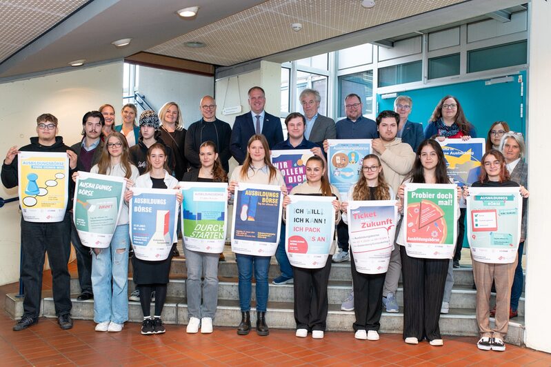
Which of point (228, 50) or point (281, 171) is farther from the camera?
point (228, 50)

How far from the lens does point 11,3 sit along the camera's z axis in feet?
12.9

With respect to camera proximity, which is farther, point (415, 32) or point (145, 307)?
point (415, 32)

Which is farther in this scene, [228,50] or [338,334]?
[228,50]

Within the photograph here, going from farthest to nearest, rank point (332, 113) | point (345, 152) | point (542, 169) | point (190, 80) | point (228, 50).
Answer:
point (332, 113) → point (190, 80) → point (228, 50) → point (345, 152) → point (542, 169)

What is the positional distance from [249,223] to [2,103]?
3.79m

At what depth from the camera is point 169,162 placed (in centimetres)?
535

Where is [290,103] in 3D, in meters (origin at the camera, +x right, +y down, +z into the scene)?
(0.29, -1.54, 10.22)

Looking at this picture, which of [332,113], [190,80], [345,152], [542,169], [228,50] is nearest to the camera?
[542,169]

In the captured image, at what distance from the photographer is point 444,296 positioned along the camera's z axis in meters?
4.78

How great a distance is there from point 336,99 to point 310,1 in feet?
18.5

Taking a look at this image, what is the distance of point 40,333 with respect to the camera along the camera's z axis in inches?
183

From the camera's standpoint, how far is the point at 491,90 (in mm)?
8203

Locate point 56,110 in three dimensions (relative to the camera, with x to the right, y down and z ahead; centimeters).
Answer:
(-280, -93, 681)

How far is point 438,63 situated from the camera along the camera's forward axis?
9062 mm

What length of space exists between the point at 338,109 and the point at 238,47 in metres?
4.21

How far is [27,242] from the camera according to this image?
4707 millimetres

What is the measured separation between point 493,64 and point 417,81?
4.71 ft

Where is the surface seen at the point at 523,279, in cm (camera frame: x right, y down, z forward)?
(224, 86, 483)

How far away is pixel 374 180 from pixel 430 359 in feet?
4.89

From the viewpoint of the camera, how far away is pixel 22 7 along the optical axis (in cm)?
404

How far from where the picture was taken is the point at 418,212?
14.3 ft

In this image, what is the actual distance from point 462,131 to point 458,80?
3834mm
